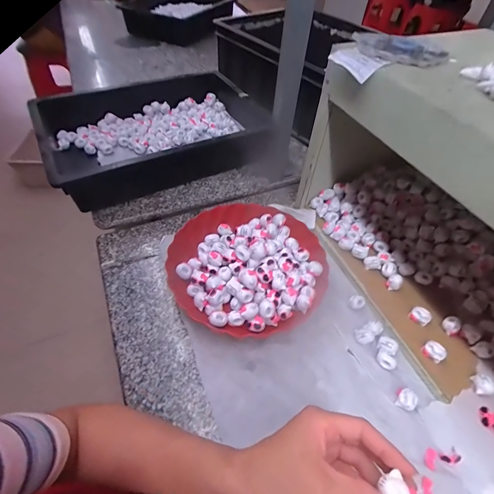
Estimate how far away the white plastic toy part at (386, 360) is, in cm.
40.0
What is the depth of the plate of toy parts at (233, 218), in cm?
46.9
